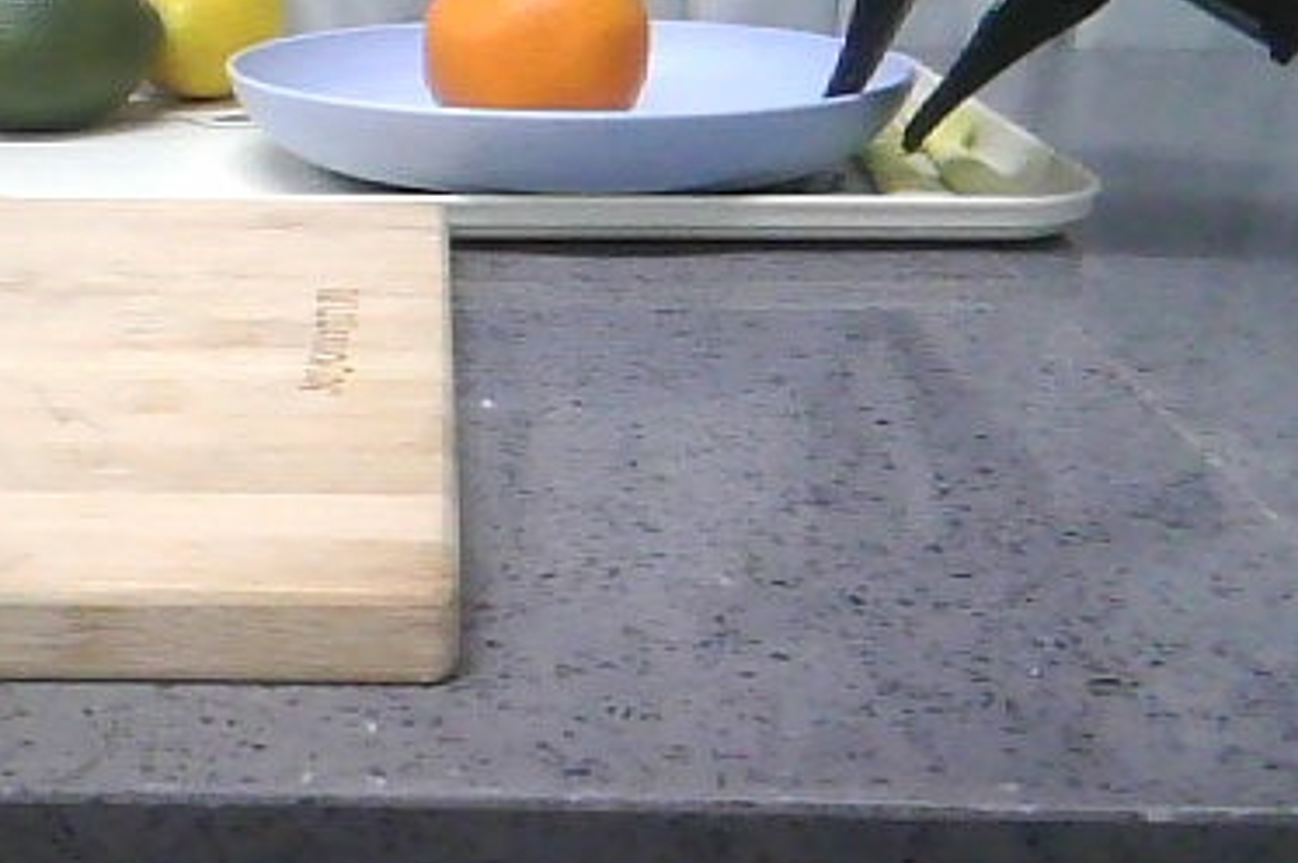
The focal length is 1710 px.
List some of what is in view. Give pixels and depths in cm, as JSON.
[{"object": "orange mandarin fruit", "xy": [499, 33], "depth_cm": 53.2}, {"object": "green lime", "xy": [22, 36], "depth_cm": 58.6}]
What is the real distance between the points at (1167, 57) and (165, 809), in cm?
75.5
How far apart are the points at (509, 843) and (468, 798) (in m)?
0.009
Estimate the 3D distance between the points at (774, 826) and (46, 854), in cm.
10.5
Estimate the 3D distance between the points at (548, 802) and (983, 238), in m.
0.312
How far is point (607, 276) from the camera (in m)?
0.494
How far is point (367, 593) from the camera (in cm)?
26.6
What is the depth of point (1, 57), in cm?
58.6
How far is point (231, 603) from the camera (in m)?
0.267
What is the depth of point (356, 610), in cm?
26.7
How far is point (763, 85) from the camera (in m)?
0.628
